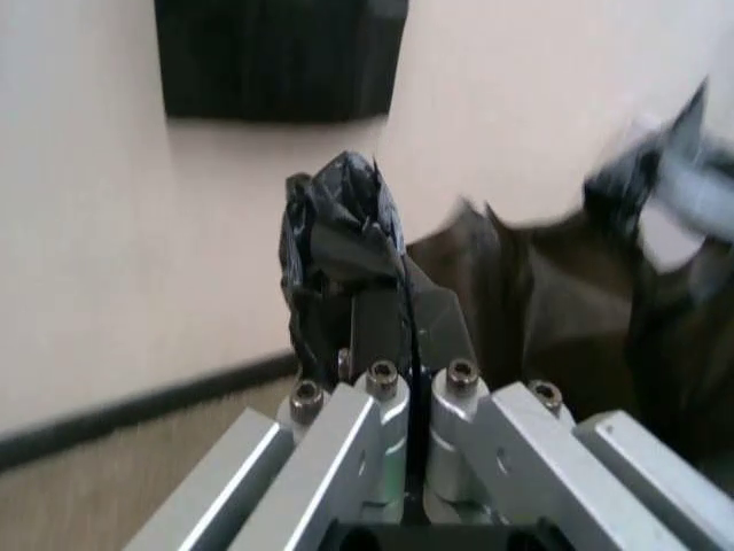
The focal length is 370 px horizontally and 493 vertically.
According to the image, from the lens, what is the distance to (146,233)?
0.485 m

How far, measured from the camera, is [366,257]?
12.6cm

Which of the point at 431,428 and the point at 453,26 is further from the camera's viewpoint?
the point at 453,26

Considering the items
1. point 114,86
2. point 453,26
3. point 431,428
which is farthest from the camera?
point 453,26

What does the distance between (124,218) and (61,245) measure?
7.2 cm

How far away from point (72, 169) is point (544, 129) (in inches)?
31.49

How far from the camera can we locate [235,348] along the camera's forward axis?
654 mm

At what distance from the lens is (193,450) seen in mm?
613

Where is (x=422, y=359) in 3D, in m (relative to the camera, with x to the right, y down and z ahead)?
(0.015, 0.016, 0.096)

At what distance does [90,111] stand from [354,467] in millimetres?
466

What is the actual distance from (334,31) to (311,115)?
0.079 metres

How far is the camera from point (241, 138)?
487 millimetres

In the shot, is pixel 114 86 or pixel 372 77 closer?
pixel 114 86

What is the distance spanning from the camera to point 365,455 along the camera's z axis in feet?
0.252

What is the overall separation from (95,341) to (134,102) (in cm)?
27.1

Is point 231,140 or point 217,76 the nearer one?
point 217,76

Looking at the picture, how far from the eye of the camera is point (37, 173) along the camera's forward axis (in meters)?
0.400

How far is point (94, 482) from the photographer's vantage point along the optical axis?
55.2cm

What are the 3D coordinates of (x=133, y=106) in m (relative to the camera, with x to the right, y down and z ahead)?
(-0.260, -0.144, 0.412)

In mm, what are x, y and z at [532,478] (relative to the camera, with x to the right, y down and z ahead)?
(30, 27, 67)

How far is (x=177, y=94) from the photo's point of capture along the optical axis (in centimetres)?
39.3

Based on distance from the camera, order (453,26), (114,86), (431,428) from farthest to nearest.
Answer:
1. (453,26)
2. (114,86)
3. (431,428)

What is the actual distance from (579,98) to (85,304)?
0.926 meters
